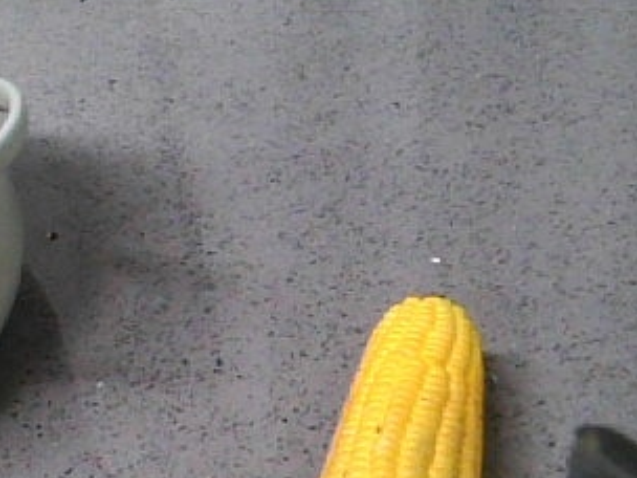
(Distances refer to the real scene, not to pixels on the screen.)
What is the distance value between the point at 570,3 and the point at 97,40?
0.28 metres

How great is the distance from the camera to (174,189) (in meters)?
0.50

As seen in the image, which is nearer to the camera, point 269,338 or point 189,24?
point 269,338

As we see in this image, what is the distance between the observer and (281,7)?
0.63 meters

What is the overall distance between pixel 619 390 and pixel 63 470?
202mm

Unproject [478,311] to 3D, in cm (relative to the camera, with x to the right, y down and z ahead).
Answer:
(6.3, 2.9, 42.1)

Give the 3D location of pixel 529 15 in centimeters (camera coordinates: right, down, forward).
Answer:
(11.7, -12.6, 59.8)

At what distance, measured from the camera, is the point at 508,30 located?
1.929ft

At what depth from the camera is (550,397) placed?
385mm

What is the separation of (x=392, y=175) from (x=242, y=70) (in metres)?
0.13

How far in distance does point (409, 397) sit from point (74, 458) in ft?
0.43

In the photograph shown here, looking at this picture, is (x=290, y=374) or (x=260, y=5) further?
(x=260, y=5)

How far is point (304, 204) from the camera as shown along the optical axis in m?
0.48

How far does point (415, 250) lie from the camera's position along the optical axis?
1.483 feet

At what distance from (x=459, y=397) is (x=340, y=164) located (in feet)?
0.64

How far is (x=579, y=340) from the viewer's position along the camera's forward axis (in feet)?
1.33

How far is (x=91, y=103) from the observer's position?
568 mm

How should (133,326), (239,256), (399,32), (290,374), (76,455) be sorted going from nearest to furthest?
(76,455)
(290,374)
(133,326)
(239,256)
(399,32)

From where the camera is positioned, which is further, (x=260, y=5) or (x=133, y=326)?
(x=260, y=5)

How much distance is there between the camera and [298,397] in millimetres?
392

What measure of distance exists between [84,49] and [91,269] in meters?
0.21

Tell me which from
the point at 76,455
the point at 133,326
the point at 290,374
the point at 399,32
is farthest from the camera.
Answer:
the point at 399,32

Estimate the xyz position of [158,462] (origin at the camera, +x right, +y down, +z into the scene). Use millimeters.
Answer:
(-58, 82, 372)
